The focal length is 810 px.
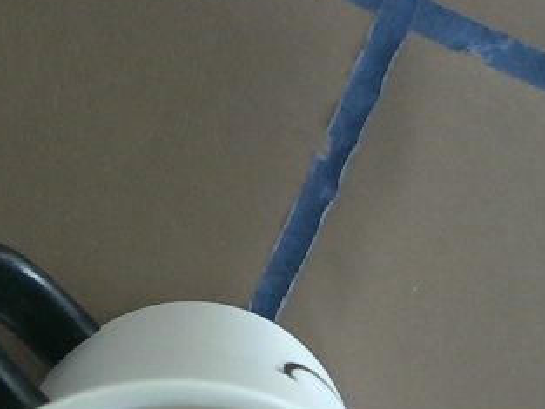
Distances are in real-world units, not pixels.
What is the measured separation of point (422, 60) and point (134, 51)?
3.10 inches

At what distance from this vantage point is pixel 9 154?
8.63 inches

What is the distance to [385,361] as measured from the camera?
0.228 metres

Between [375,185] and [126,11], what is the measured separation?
0.083m

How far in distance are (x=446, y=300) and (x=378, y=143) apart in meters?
0.048

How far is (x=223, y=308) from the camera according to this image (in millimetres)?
220

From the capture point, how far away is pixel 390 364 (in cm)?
22.8

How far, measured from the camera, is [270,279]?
0.736ft

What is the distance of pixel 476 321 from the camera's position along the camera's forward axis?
0.748ft

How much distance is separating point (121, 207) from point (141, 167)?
0.040ft

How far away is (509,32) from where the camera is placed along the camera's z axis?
0.221m

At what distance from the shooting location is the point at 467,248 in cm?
22.5

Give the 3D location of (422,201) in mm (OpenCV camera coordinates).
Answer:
(42, -1, 224)

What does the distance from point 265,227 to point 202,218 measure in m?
0.017

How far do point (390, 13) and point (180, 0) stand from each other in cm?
5.8

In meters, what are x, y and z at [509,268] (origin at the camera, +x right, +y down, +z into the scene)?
(0.066, 0.018, 0.227)

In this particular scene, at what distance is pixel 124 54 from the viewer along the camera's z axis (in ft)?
0.715

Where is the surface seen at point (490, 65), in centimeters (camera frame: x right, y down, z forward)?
(6.0, -3.9, 22.2)
